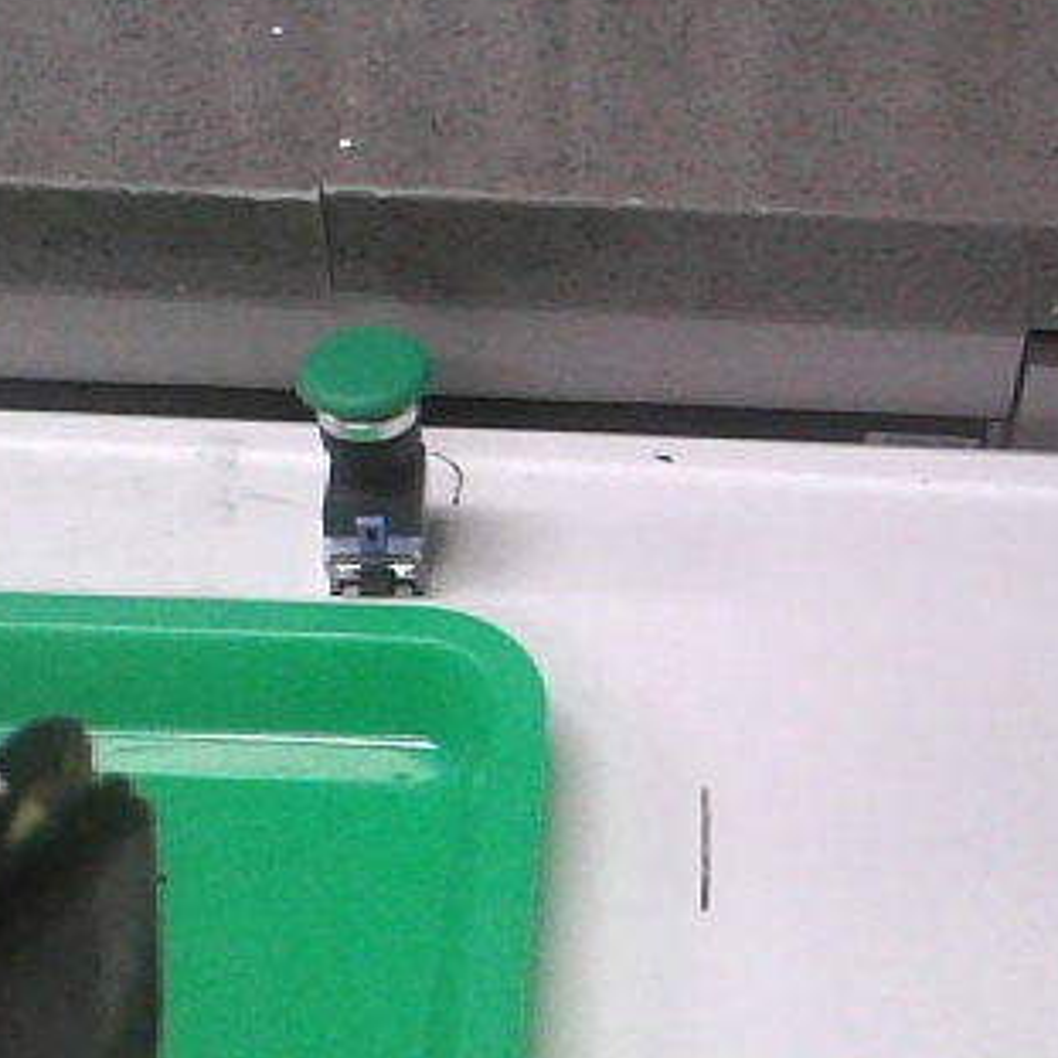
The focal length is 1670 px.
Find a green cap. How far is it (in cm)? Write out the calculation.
Location: (372, 372)
Edge pixels: (301, 374), (430, 374)
Size in pixels = 430 − 301 = 129 px
Physical size ≈ 3.7 cm
Depth = focal length × physical size / size in pixels = 1670 × 3.7 / 129 = 47.9 cm
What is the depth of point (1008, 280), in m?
0.522
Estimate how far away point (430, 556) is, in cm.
52.5
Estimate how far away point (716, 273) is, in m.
0.526
